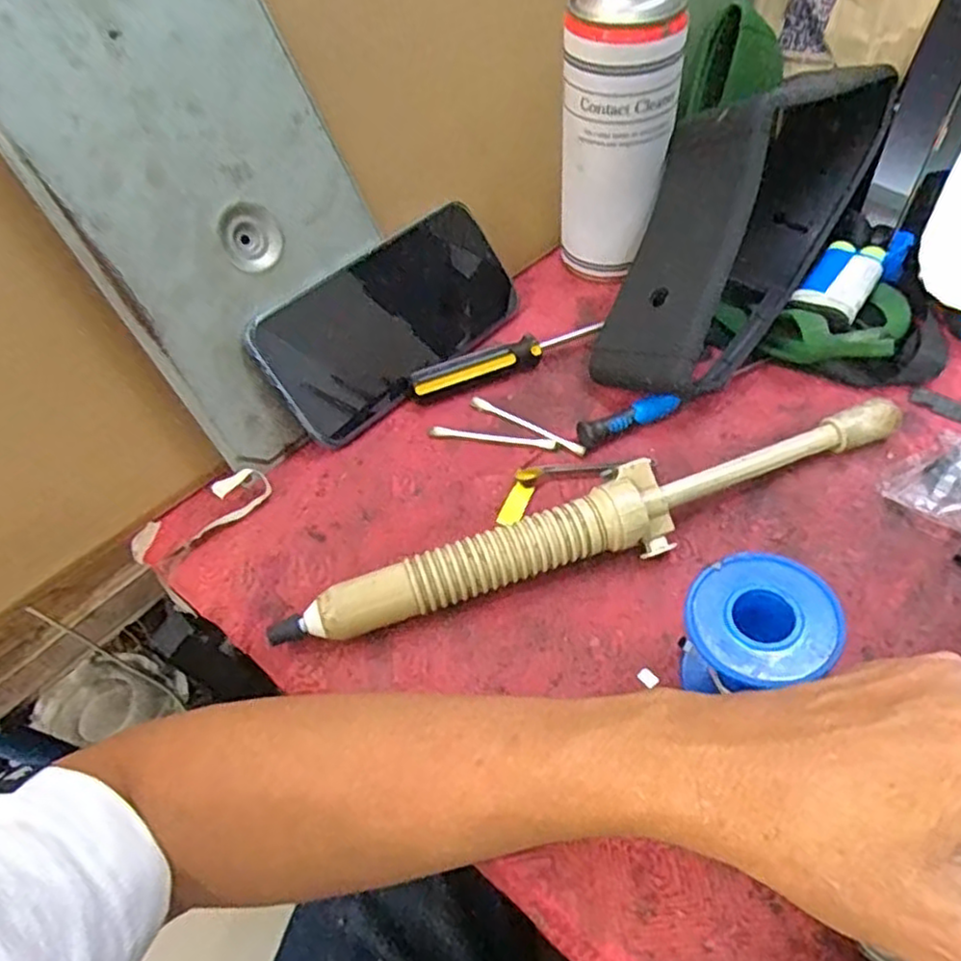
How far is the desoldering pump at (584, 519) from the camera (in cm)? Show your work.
Edge pixels: (330, 639), (894, 404)
Actual size across the view: about 29.4 cm
Apparent size = sqrt((894 - 330)^2 + (639 - 404)^2) = 611 px
Focal length: about 710 px
Distance = focal length * actual size / apparent size = 710 * 29.4 / 611 = 34.2 cm
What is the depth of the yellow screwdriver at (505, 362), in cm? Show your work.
Edge pixels: (410, 388), (602, 328)
Actual size across the view: about 11.9 cm
Apparent size = sqrt((602 - 410)^2 + (388 - 328)^2) = 201 px
Distance = focal length * actual size / apparent size = 710 * 11.9 / 201 = 42.0 cm
